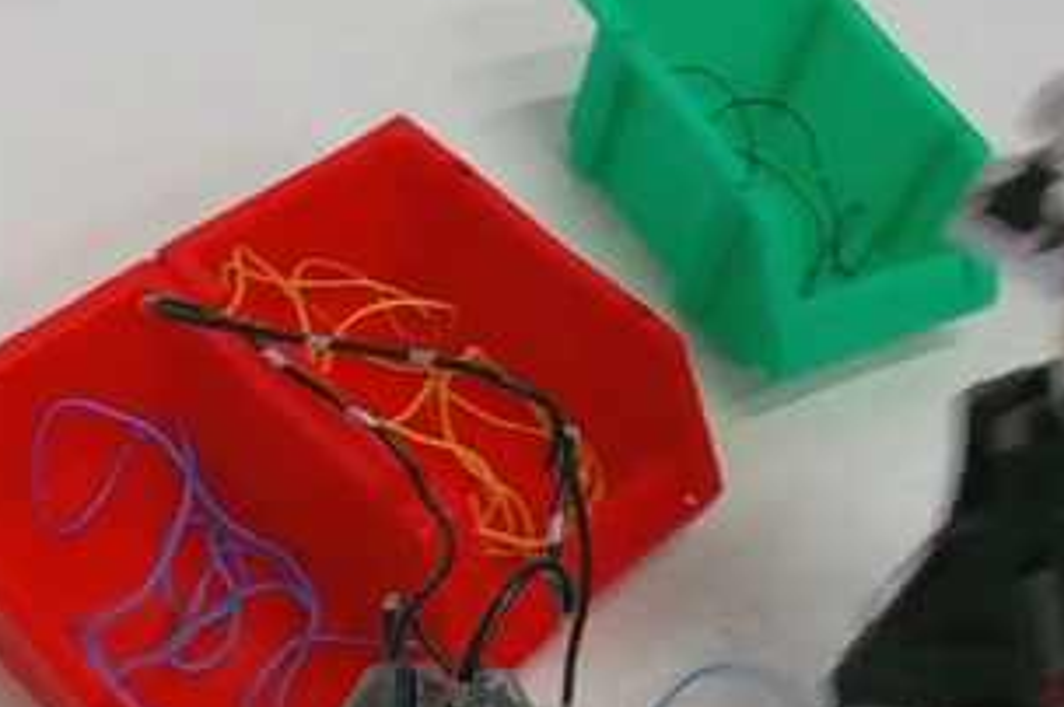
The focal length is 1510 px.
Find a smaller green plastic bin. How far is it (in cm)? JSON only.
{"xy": [726, 54], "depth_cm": 67.4}
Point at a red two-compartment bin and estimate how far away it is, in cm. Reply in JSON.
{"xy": [159, 516], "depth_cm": 54.1}
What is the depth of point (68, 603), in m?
0.523
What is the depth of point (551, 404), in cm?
55.8
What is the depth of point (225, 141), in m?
0.660
